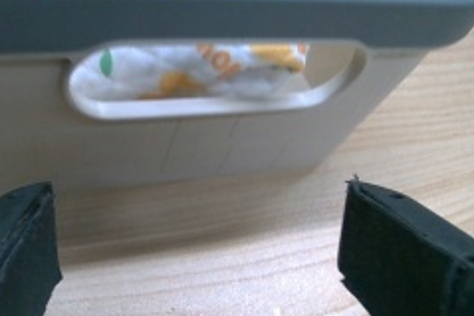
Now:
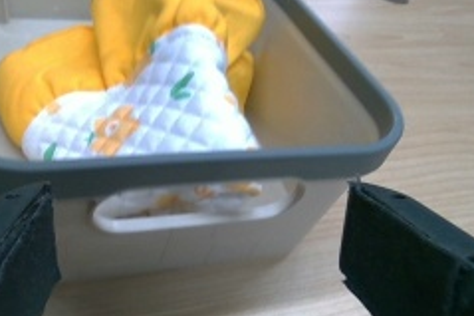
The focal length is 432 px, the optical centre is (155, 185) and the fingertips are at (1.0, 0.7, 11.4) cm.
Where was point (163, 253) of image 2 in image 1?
[166, 157]
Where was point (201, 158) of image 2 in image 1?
out of view
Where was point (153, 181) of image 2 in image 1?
[152, 32]
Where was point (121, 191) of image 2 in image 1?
[108, 48]
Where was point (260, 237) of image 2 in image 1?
[291, 139]
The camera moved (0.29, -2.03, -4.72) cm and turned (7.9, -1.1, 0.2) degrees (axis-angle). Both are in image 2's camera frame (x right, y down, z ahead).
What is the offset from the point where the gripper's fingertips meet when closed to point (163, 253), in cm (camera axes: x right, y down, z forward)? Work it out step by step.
Same point in image 1: (166, 157)
Lens distortion: small
Corrected for the turn = (166, 157) rotated by (-7.9, 1.1, -0.2) degrees = (174, 217)
Shift in y = 217 - 253 = -36 px
Pixels from centre = 217 - 185 = 32 px
Depth = (focal length * move down - pixels from centre * move ahead) / shift = (432 * (-2.03) - 32 * (-4.72)) / (-36) = (-876.96 - (-151.04)) / (-36) = -725.92 / (-36) = 20.2 cm
Right of the camera = (x - centre x) * depth / focal length = (163 - 155) * 20.2 / 432 = 0.4 cm
Down from the camera = (y - centre y) * depth / focal length = (253 - 185) * 20.2 / 432 = 3.2 cm
From the fingertips = (right, down, depth) - fingertips = (0.4, 3.2, 20.2) - (1.0, 0.7, 11.4) = (-0.6, 2.5, 8.8) cm
Would closing now pinch that exact spot? no
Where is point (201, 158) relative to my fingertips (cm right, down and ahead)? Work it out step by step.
Same point in image 1: out of view, so can't triangulate
Depth by eye ~ 14.8 cm
Right of the camera = (x - centre x) * depth / focal length = (201 - 155) * 14.8 / 432 = 1.6 cm
Down from the camera = (y - centre y) * depth / focal length = (158 - 185) * 14.8 / 432 = -0.9 cm
From the fingertips = (right, down, depth) - fingertips = (1.6, -0.9, 14.8) - (1.0, 0.7, 11.4) = (0.6, -1.6, 3.4) cm
Would closing now pinch that exact spot? no
